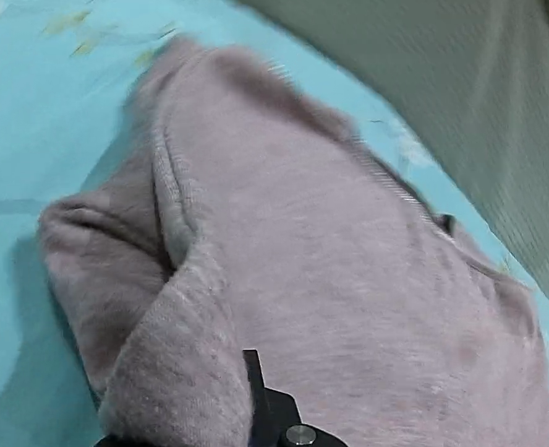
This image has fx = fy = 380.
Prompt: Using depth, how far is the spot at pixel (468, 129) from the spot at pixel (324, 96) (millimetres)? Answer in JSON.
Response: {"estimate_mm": 250}

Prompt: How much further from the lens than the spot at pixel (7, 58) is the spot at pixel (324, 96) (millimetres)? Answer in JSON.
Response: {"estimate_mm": 208}

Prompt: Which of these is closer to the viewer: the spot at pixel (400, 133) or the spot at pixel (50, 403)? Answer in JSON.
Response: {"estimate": "spot at pixel (50, 403)"}

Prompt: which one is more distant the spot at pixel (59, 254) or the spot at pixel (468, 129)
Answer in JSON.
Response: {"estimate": "spot at pixel (468, 129)"}

